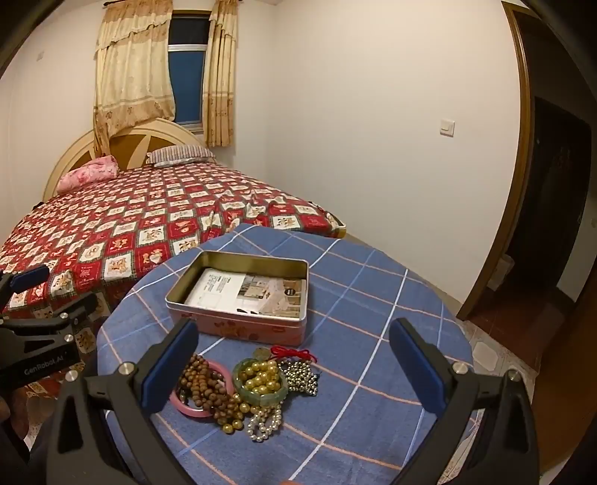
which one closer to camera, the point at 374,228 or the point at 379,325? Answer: The point at 379,325.
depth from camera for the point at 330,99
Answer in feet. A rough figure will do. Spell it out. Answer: Five feet.
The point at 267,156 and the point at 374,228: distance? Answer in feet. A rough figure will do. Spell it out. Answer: Five feet.
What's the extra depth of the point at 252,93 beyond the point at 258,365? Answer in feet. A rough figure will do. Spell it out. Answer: Six feet.
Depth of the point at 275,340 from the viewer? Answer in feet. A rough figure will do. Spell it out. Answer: One foot.
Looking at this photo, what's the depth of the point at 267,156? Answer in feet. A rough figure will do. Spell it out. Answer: Eight feet.
